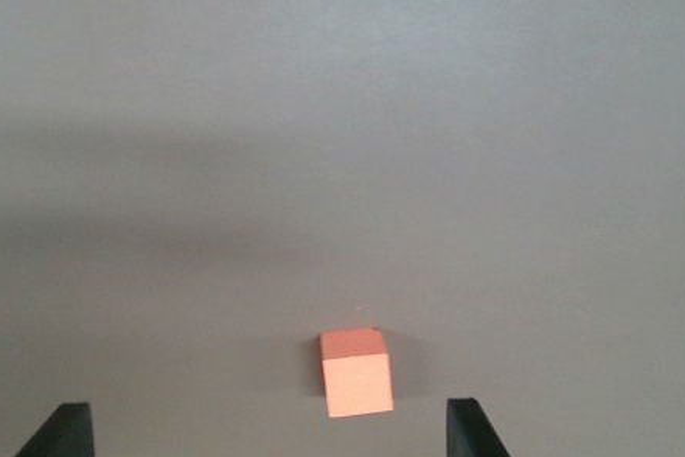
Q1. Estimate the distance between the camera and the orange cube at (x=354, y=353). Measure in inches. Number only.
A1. 22.2

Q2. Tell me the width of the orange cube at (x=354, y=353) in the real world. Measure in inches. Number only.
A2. 2.4

